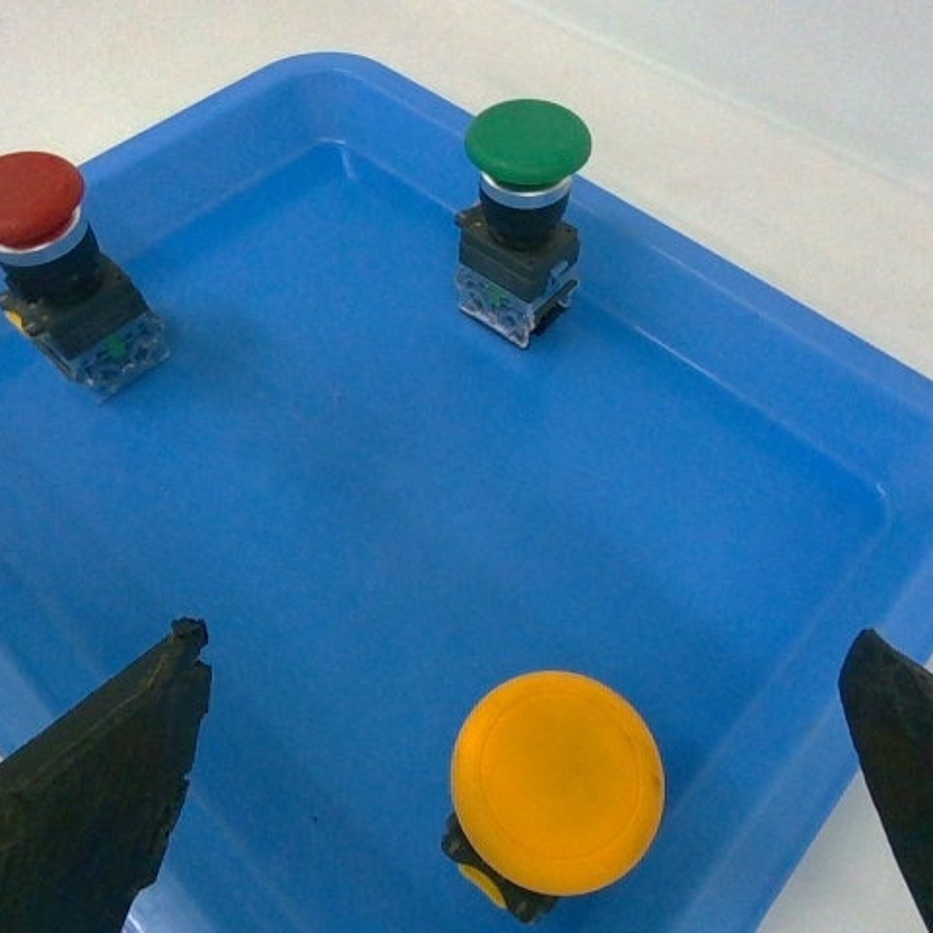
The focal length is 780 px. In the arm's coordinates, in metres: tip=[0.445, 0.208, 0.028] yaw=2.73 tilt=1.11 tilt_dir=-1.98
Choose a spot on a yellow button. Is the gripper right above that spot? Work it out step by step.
Yellow button: at (556, 784)
Going straight down, the gripper lands at: (500, 749)
Gap right in the picture ≈ 0.010 m
Gap up in the picture ≈ -0.005 m
Picture right, in the arm's axes = (cos(yaw), sin(yaw)) = (cos(2.73), sin(2.73)) = (-0.916, 0.400)
Picture up, in the arm's axes = (-sin(yaw), cos(yaw)) = (-0.400, -0.916)
Move = gap right × picture right + gap up × picture up = 0.010 × (-0.916, 0.400) + (-0.005) × (-0.400, -0.916) = (-0.007, 0.009) m
New position = tip + move = (0.445, 0.208) + (-0.007, 0.009) = (0.438, 0.217) m
Distance to move = √((-0.007)² + 0.009²) = 0.011 m
Lined up (within 0.02 m)? 0.011 < 0.02, so yes
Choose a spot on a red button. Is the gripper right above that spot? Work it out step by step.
Red button: at (16, 201)
Going straight down, the gripper lands at: (500, 749)
Gap right in the picture ≈ -0.134 m
Gap up in the picture ≈ 0.148 m
Picture right, in the arm's axes = (cos(yaw), sin(yaw)) = (cos(2.73), sin(2.73)) = (-0.916, 0.400)
Picture up, in the arm's axes = (-sin(yaw), cos(yaw)) = (-0.400, -0.916)
Move = gap right × picture right + gap up × picture up = -0.134 × (-0.916, 0.400) + 0.148 × (-0.400, -0.916) = (0.064, -0.189) m
New position = tip + move = (0.445, 0.208) + (0.064, -0.189) = (0.509, 0.019) m
Distance to move = √(0.064² + (-0.189)²) = 0.200 m
Lined up (within 0.02 m)? 0.200 ≥ 0.02, so no
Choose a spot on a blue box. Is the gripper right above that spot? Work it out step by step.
Blue box: at (908, 416)
Going straight down, the gripper lands at: (500, 749)
Gap right in the picture ≈ 0.129 m
Gap up in the picture ≈ 0.113 m
Picture right, in the arm's axes = (cos(yaw), sin(yaw)) = (cos(2.73), sin(2.73)) = (-0.916, 0.400)
Picture up, in the arm's axes = (-sin(yaw), cos(yaw)) = (-0.400, -0.916)
Move = gap right × picture right + gap up × picture up = 0.129 × (-0.916, 0.400) + 0.113 × (-0.400, -0.916) = (-0.163, -0.052) m
New position = tip + move = (0.445, 0.208) + (-0.163, -0.052) = (0.282, 0.156) m
Distance to move = √((-0.163)² + (-0.052)²) = 0.171 m
Lined up (within 0.02 m)? 0.171 ≥ 0.02, so no
